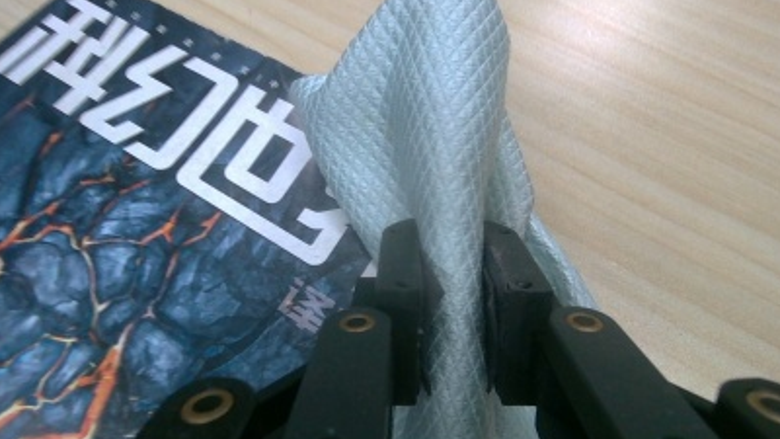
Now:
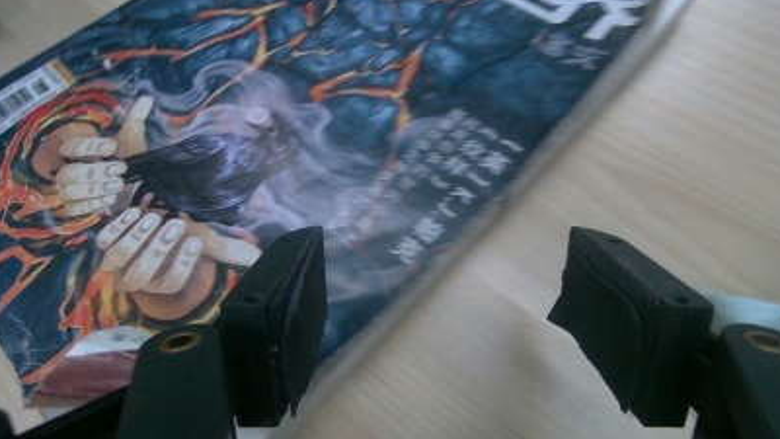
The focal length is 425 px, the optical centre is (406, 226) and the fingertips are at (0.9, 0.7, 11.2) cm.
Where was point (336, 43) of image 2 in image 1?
out of view
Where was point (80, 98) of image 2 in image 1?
out of view
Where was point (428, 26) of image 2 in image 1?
[135, 293]
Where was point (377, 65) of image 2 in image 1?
[56, 384]
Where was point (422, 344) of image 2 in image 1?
out of view
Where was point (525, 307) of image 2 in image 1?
out of view
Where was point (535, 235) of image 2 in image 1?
out of view
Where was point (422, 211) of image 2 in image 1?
out of view
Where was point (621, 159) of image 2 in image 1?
out of view
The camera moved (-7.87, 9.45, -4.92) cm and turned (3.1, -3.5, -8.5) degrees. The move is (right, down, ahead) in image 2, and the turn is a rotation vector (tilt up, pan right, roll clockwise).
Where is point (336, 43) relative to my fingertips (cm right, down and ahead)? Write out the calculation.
Match in image 1: out of view, so can't triangulate
Depth by eye: about 16.9 cm
Right of the camera = (x - centre x) * depth / focal length = (336 - 406) * 16.9 / 425 = -2.8 cm
Down from the camera = (y - centre y) * depth / focal length = (43 - 226) * 16.9 / 425 = -7.3 cm
From the fingertips = (right, down, depth) - fingertips = (-2.8, -7.3, 16.9) - (0.9, 0.7, 11.2) = (-3.7, -8.0, 5.7) cm
If I closed now, would that point be between the fingertips? no
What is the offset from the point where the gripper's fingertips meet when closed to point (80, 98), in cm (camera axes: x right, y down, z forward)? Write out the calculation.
Match in image 1: out of view, so can't triangulate
Depth by eye: about 16.1 cm
Right of the camera: about -12.5 cm
Down from the camera: about -4.9 cm
From the fingertips = (right, down, depth) - fingertips = (-12.5, -4.9, 16.1) - (0.9, 0.7, 11.2) = (-13.4, -5.6, 4.9) cm
If I closed now, would that point be between the fingertips? no
